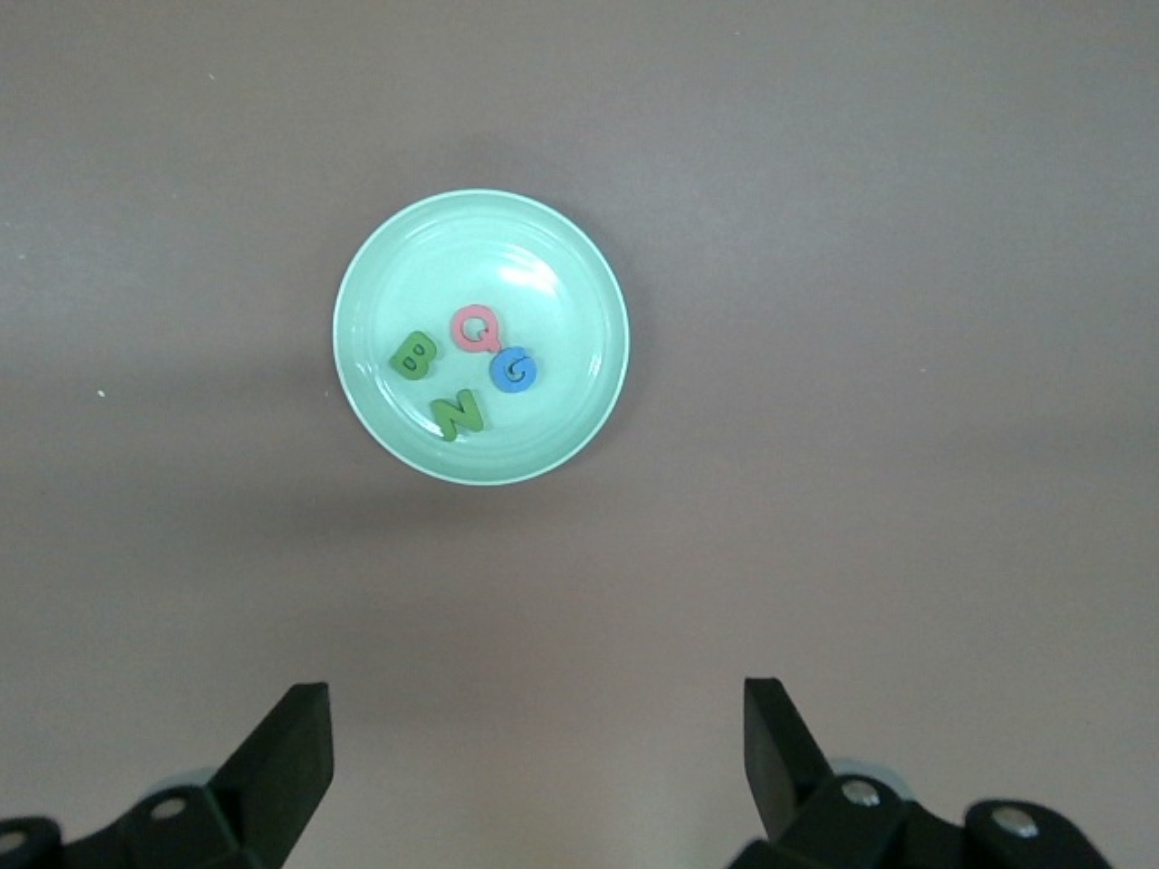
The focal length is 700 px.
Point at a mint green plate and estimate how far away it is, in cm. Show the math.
Pixel: (477, 406)
Edges: (481, 190), (481, 484)
Apparent size = 484 − 190 = 294 px
True size ≈ 19.9 cm
Depth = focal length × true size ÷ apparent size = 700 × 19.9 ÷ 294 = 47.4 cm
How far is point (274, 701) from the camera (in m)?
0.55
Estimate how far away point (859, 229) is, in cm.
48.5
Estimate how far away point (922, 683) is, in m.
0.57
